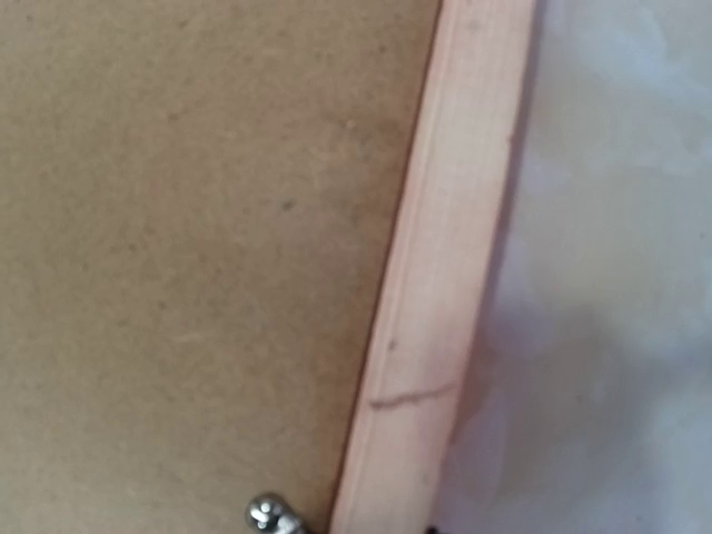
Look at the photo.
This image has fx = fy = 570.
Q: Where along the depth axis is the spot at (27,52), counting from the camera?
A: about 10.9cm
Q: Give me the range from the camera to the spot at (288,70).
A: about 10.3cm
Q: Depth reading at the spot at (278,178)?
A: about 10.2cm
Q: Is the camera more than 4.8cm away from the spot at (549,454)? Answer yes or no.
A: yes
